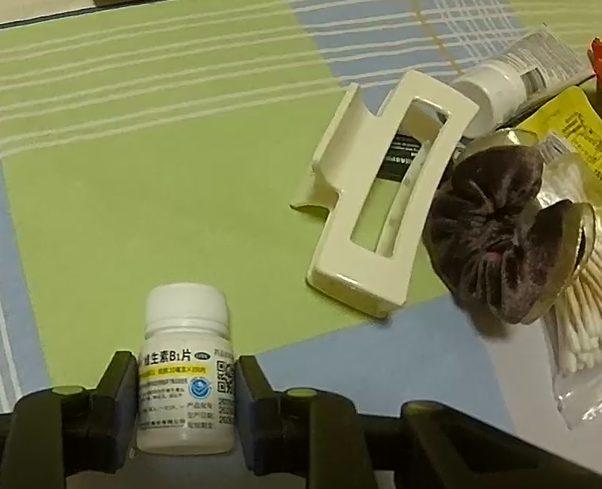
Say the depth of the dark scrunchie located at [489, 234].
About 7.4 in
please estimate depth for the small white pill bottle located at [186, 376]
About 5.0 in
Would the point at [222, 83] be more than 4 in from the camera in this shot? Yes or no?
Yes
Could you tell me how far apart the point at [22, 178] and the small white pill bottle located at [186, 376] really are?
About 4.1 in
What depth would a depth sensor at the camera report for the point at [281, 284]?
About 7.4 in
Tell me how far into the scene the point at [530, 274] sits, measured from the camera.
About 7.0 in
If you measured from the camera, how much farther would the point at [195, 33] be than the point at [175, 443]?
About 4.2 in
